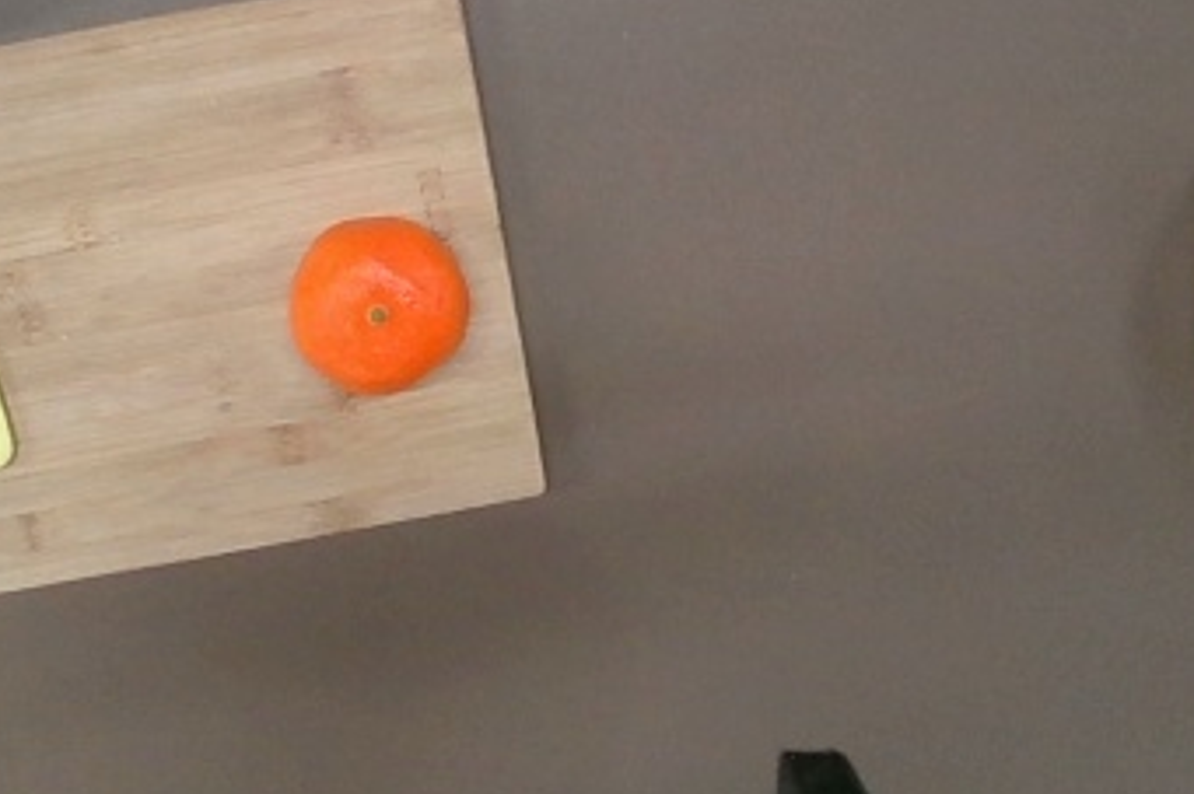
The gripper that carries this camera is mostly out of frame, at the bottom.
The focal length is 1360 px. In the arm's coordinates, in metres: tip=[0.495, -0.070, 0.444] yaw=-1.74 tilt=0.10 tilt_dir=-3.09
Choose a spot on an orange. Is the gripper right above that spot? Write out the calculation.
Orange: pixel (379, 299)
Going straight down, the gripper lands at: (419, 240)
Gap right in the image ≈ -0.016 m
Gap up in the image ≈ -0.020 m
Image right, in the arm's axes = (cos(yaw), sin(yaw)) = (cos(-1.74), sin(-1.74)) = (-0.168, -0.986)
Image up, in the arm's axes = (-sin(yaw), cos(yaw)) = (0.986, -0.168)
Move = gap right × image right + gap up × image up = -0.016 × (-0.168, -0.986) + (-0.020) × (0.986, -0.168) = (-0.017, 0.019) m
Target = tip + move = (0.495, -0.070) + (-0.017, 0.019) = (0.478, -0.051) m
Distance to move = √((-0.017)² + 0.019²) = 0.025 m
Lined up (within 0.02 m)? 0.025 ≥ 0.02, so no
